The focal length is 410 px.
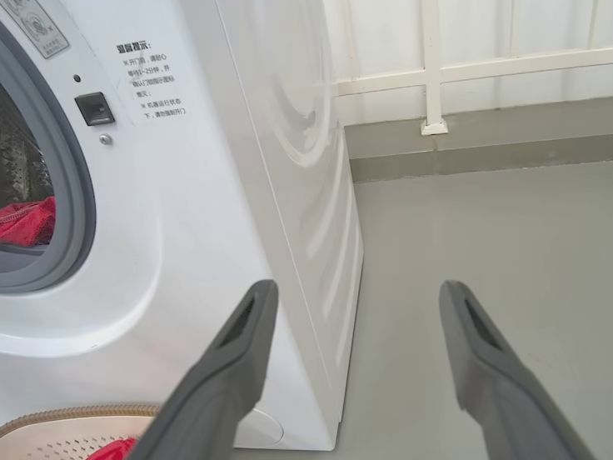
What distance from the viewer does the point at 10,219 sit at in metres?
0.51

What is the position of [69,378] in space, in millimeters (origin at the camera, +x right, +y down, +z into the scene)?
(-293, 185, 517)

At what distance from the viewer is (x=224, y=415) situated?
74 millimetres

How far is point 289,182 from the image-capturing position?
427 mm

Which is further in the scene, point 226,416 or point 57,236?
point 57,236

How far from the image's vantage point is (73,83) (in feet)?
1.05

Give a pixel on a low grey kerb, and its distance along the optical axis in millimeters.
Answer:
[604, 127], 1050 millimeters

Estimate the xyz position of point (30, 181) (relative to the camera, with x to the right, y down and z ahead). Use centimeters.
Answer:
(-47.5, -8.2, 75.0)

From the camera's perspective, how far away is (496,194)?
1.02 meters

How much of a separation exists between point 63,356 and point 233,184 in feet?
1.11

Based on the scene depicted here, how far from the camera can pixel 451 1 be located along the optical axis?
1135 mm

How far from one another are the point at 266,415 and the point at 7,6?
0.45 metres

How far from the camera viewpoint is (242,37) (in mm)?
341

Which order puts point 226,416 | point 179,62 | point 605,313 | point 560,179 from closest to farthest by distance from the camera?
point 226,416 → point 179,62 → point 605,313 → point 560,179

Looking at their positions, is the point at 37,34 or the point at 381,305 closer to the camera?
the point at 37,34

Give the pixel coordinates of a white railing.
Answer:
[562, 58]

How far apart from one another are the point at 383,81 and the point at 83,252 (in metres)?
1.04

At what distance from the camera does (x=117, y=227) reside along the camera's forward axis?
391 millimetres

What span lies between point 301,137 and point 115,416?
1.360ft
